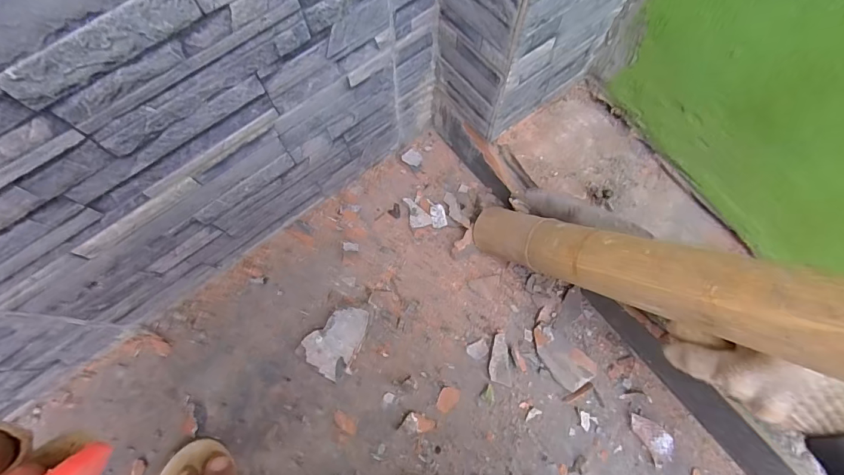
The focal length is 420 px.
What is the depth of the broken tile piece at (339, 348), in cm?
50.8
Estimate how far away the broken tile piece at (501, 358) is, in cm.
50.8
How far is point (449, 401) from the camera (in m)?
0.502
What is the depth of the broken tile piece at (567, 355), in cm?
51.0
